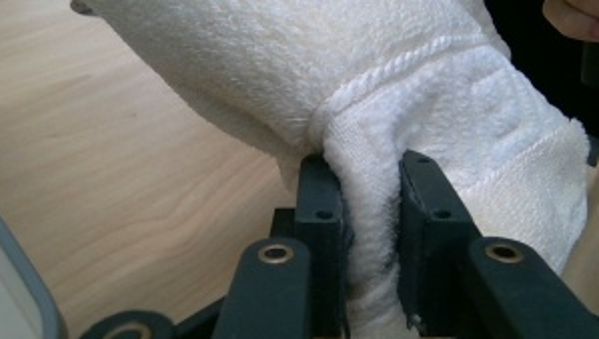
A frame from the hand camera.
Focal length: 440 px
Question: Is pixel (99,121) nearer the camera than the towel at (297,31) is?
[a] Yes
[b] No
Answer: b

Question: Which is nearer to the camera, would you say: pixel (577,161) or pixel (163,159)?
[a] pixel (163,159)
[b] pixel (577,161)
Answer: b

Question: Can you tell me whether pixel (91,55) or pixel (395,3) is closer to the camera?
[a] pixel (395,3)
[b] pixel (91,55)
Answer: a

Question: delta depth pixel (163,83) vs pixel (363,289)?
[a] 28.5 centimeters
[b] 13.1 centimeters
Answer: a

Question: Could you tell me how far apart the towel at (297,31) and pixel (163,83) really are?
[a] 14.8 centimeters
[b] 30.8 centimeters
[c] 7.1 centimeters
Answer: b

